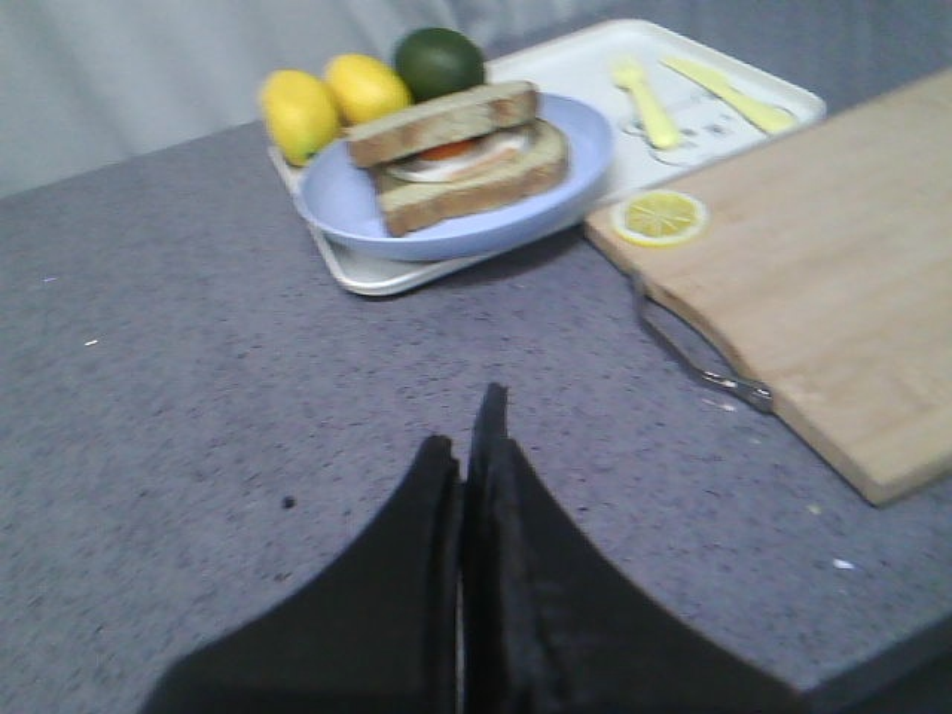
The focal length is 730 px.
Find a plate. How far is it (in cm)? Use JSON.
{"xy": [335, 200], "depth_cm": 53.6}
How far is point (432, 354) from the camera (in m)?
0.415
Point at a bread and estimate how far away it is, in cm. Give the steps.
Location: (481, 110)
Edge pixels: (347, 148), (536, 94)
Size in pixels = sqrt((536 - 347)^2 + (148 - 94)^2) = 197 px
Physical size ≈ 13.1 cm
Distance from the camera = focal length * physical size / size in pixels = 730 * 13.1 / 197 = 48.5 cm
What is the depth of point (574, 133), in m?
0.539
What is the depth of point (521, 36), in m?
0.774
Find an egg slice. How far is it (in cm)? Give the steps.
Location: (427, 167)
Edge pixels: (397, 177), (530, 141)
Size in pixels = sqrt((530 - 397)^2 + (177 - 141)^2) = 138 px
Physical size ≈ 9.5 cm
Distance from the camera = focal length * physical size / size in pixels = 730 * 9.5 / 138 = 50.3 cm
